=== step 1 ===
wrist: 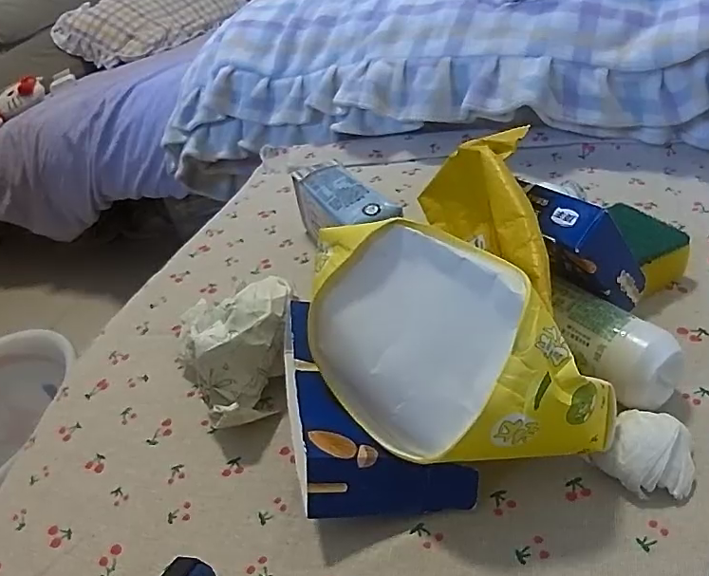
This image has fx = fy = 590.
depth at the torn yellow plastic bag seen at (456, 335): 19.6 cm
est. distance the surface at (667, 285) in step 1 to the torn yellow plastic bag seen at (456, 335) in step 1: 18.0 cm
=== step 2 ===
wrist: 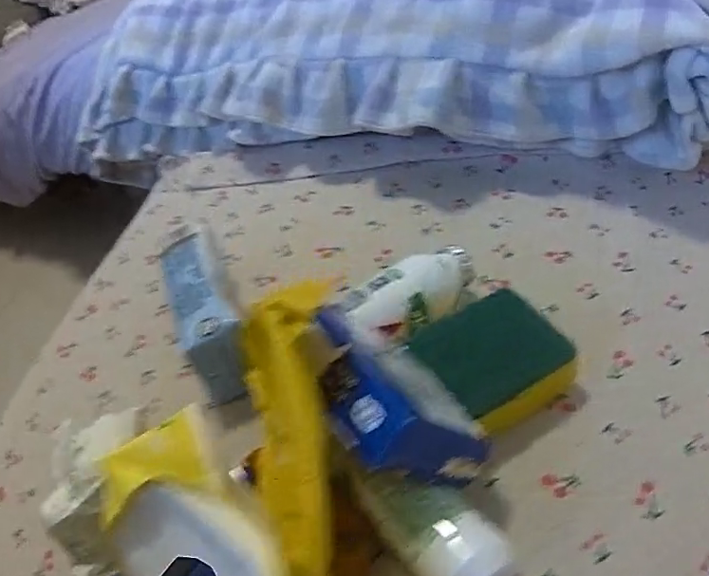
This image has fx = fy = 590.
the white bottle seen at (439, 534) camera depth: 20.6 cm
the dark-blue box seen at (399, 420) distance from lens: 19.9 cm
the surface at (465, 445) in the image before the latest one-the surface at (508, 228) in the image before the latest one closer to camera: the surface at (465, 445) in the image before the latest one
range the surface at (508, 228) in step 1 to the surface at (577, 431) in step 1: 8.7 cm
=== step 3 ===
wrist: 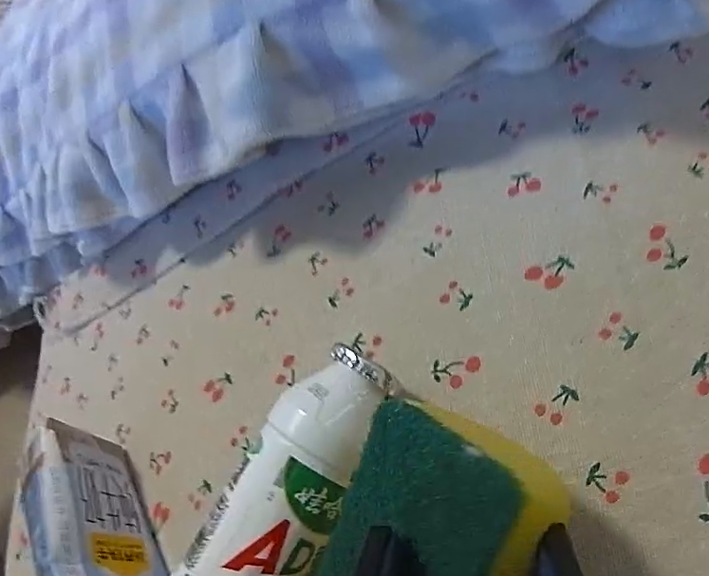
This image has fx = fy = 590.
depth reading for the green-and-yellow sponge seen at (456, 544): 10.8 cm
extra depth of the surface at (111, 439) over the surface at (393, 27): 8.2 cm
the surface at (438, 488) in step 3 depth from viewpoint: 11.8 cm
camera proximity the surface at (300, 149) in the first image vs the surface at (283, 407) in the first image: the surface at (283, 407) in the first image
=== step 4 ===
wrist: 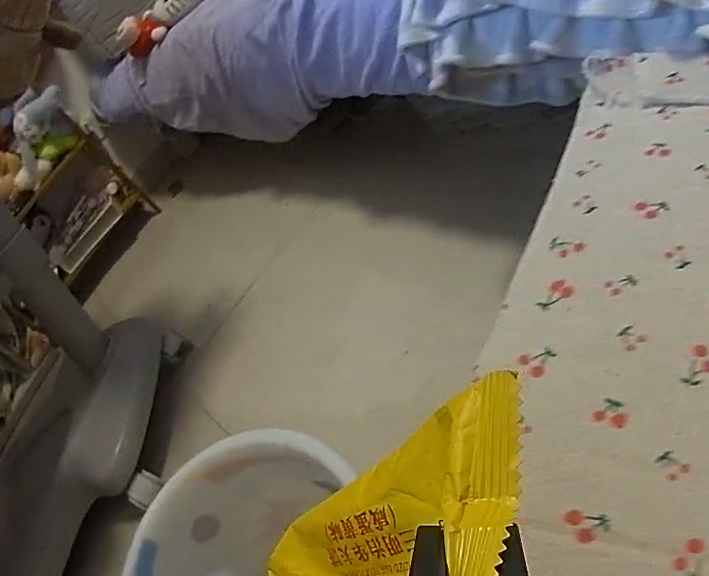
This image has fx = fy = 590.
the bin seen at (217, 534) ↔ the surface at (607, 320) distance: 27.6 cm
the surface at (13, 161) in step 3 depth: 38.1 cm
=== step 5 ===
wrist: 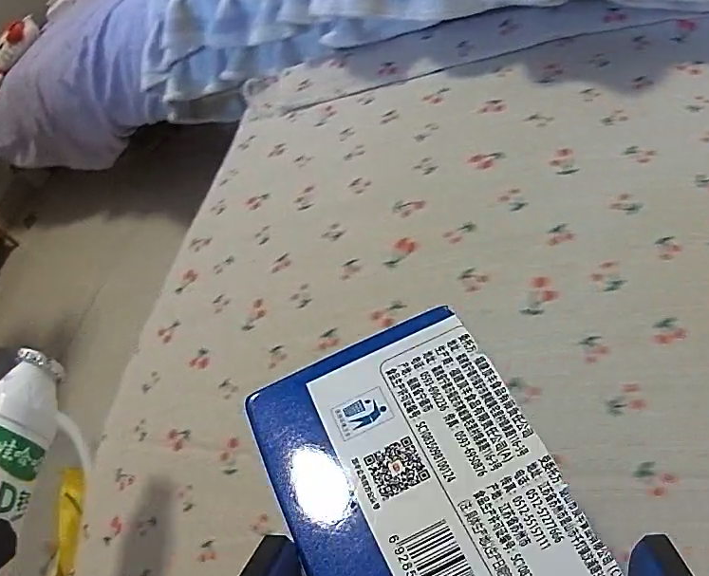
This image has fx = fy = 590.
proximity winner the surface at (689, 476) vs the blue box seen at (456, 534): the blue box seen at (456, 534)
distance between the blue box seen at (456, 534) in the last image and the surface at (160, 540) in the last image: 21.2 cm
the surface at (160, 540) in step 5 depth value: 26.3 cm
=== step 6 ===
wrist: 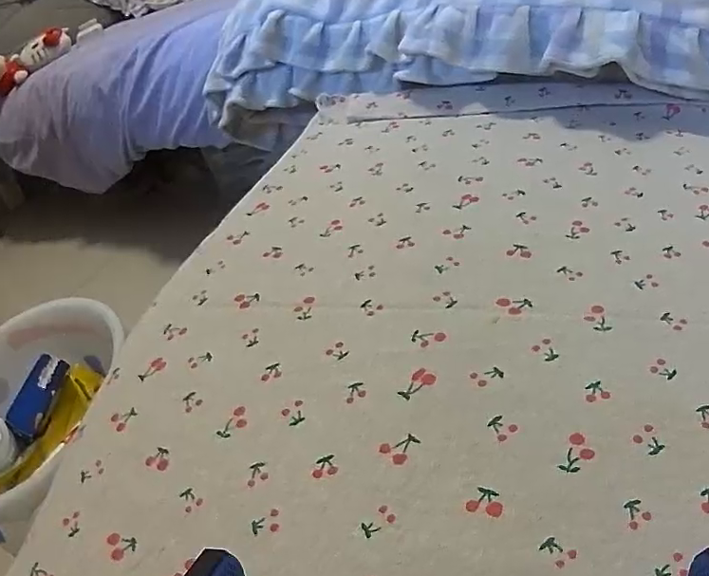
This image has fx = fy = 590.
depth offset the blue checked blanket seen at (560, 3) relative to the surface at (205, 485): 17.7 cm
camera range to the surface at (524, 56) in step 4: 41.4 cm
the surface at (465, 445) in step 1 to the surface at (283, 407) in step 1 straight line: 12.3 cm
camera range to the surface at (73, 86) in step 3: 30.1 cm
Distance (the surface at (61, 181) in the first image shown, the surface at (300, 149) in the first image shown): 74.4 cm
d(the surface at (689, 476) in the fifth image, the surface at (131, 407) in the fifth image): 29.6 cm
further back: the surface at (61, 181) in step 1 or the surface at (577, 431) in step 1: the surface at (61, 181) in step 1
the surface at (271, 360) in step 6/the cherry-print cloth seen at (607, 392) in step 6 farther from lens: the surface at (271, 360) in step 6
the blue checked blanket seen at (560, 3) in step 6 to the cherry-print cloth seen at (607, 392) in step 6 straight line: 34.1 cm
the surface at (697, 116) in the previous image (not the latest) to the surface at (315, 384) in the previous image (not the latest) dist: 23.8 cm
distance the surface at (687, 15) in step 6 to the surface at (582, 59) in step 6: 9.4 cm
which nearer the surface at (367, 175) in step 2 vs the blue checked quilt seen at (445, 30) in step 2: the blue checked quilt seen at (445, 30) in step 2
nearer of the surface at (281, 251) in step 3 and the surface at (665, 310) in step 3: the surface at (665, 310) in step 3
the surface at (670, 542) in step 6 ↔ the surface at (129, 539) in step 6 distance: 21.7 cm
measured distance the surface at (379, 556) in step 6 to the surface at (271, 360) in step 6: 12.5 cm
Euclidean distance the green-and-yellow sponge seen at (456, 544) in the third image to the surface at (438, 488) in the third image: 1.3 cm
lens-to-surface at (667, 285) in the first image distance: 30.3 cm
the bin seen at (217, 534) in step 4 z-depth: 35.4 cm
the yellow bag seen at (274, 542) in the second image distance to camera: 17.0 cm
